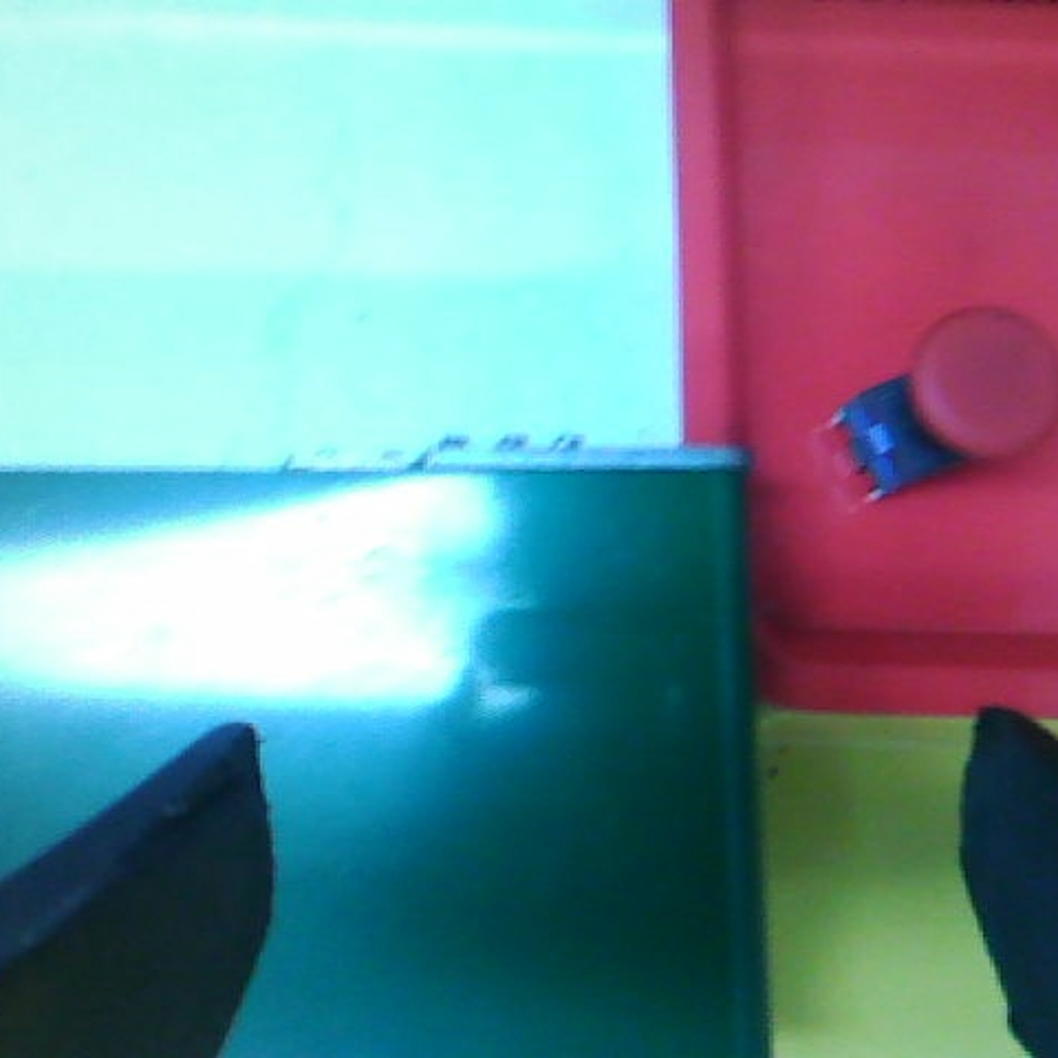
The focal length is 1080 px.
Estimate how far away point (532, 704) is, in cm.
25.4
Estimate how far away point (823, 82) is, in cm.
35.3
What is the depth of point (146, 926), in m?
0.09
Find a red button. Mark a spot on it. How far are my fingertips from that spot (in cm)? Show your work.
Where the fingertips would meet: pixel (640, 801), depth ≈ 11.7 cm
Red button: pixel (988, 373), depth ≈ 26.1 cm
Forward = object depth - fingertip depth = 26.1 - 11.7 = 14.4 cm
Right of the fingertips ≈ 8.7 cm
Down from the fingertips ≈ -6.3 cm
Total distance = √(forward² + right² + down²) = √(14.4² + 8.7² + (-6.3)²) = 18.0 cm
